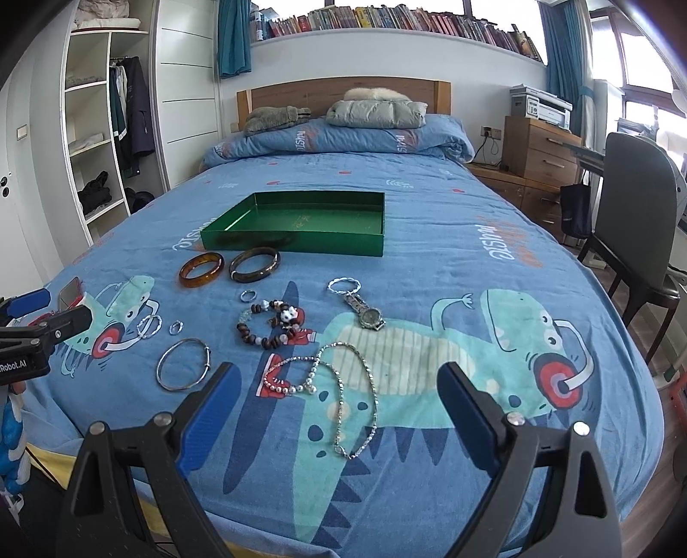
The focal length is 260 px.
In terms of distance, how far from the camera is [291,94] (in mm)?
1496

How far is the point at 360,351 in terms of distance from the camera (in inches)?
9.58

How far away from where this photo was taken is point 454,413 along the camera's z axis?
0.289 feet

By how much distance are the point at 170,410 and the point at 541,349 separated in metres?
0.378

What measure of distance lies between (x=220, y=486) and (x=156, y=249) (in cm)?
47.1

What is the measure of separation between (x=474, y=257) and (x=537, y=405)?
0.813 feet

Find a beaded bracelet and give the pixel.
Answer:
(275, 321)

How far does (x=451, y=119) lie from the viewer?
50.99 inches

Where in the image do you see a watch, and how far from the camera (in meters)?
[363,307], 0.284 meters

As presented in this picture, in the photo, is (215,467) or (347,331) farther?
(347,331)

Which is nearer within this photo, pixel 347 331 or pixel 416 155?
pixel 347 331

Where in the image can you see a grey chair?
[636,232]

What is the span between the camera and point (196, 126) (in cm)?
144.7

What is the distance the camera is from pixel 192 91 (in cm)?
126.4

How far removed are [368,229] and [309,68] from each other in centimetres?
178.0

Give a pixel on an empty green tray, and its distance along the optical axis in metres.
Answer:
(292, 245), 0.378 metres

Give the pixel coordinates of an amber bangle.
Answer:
(202, 269)

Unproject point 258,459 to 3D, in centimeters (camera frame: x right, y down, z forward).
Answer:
(-6.3, 13.1, 16.4)

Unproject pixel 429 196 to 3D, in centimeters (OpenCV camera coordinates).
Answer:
(23.0, -23.7, 62.3)

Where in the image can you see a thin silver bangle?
(183, 364)

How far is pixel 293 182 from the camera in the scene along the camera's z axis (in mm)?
745

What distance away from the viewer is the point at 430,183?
75.2 cm

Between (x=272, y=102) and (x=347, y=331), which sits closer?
(x=347, y=331)
